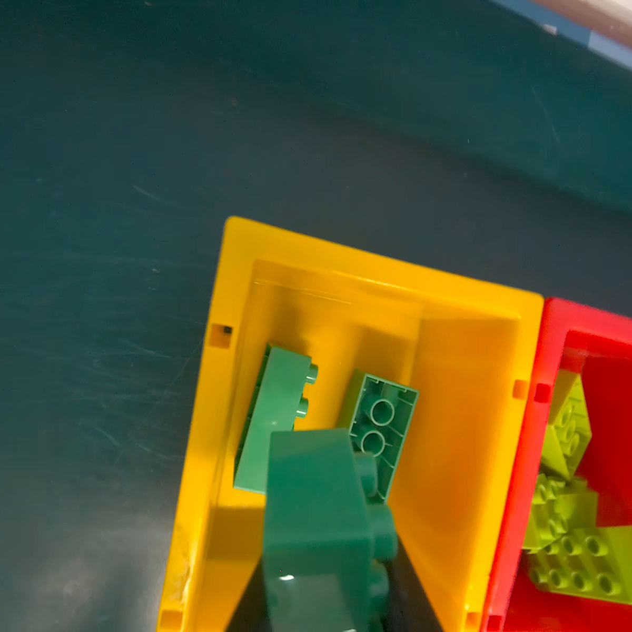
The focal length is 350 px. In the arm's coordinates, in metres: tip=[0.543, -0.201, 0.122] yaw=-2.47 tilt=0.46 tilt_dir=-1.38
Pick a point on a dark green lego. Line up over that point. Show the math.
Dark green lego: at (320, 525)
Spot straight below the gripper: (324, 540)
Offset right in the image ≈ -0.007 m
Offset up in the image ≈ 0.017 m
Image right, in the arm's axes = (cos(yaw), sin(yaw)) = (cos(-2.47), sin(-2.47)) = (-0.783, -0.622)
Image up, in the arm's axes = (-sin(yaw), cos(yaw)) = (0.622, -0.783)
Move = offset right * image right + offset up * image up = -0.007 * (-0.783, -0.622) + 0.017 * (0.622, -0.783) = (0.016, -0.009) m
Goal = tip + move = (0.543, -0.201) + (0.016, -0.009) = (0.559, -0.210) m
Distance to move = sqrt(0.016^2 + (-0.009)^2) = 0.018 m
Lined up already (within 0.02 m)? 0.018 < 0.02, so yes
